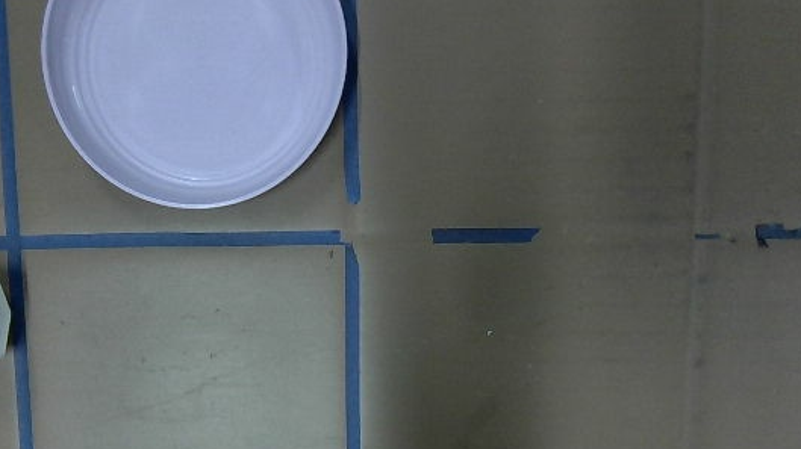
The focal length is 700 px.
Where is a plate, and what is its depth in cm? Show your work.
Position in the image: (193, 74)
Endpoints: (46, 85), (342, 85)
Apparent span = 342 - 46 = 296 px
True span: about 19.5 cm
Depth = focal length * true span / apparent span = 700 * 19.5 / 296 = 46.1 cm
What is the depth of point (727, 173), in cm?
47.7
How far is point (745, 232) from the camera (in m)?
0.482
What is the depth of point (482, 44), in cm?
47.0
